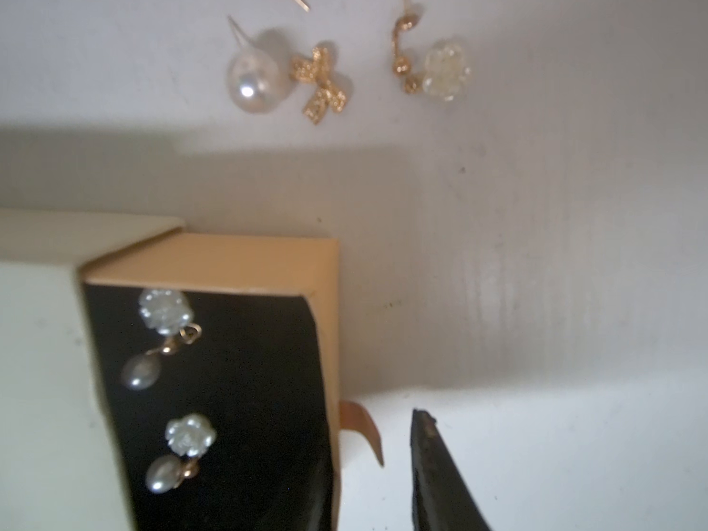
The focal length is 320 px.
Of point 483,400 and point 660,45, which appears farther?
point 483,400

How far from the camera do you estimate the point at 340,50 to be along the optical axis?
0.261ft

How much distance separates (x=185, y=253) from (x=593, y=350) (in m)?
0.125

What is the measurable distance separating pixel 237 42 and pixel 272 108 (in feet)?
0.060

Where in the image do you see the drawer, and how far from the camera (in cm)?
(221, 259), 7.8 cm

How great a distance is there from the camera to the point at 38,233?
0.253 ft

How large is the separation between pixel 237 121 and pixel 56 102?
0.154 ft

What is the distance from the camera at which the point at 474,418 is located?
0.371 feet

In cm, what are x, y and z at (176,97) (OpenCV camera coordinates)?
(-4.6, -4.1, 8.4)

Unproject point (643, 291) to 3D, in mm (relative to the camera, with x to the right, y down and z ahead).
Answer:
(90, 7, 97)

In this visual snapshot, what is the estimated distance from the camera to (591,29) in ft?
0.250

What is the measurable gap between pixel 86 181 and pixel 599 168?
143mm

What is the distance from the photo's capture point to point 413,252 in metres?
0.095

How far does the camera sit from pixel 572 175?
87mm

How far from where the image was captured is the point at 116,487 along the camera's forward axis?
7.9cm

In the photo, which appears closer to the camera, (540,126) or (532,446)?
(540,126)

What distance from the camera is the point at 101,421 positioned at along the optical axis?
73 millimetres
